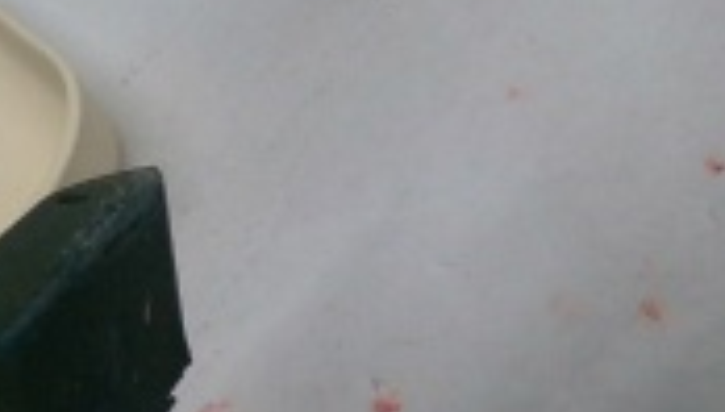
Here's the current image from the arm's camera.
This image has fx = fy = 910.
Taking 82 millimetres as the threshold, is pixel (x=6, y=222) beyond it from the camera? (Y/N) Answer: Y
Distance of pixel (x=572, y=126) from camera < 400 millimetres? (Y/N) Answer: Y
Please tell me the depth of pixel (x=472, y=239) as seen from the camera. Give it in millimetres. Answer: 160 millimetres
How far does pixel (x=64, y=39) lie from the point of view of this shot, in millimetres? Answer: 231 millimetres
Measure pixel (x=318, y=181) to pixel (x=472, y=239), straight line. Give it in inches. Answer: 1.4 inches
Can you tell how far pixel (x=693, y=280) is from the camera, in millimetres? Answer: 141 millimetres
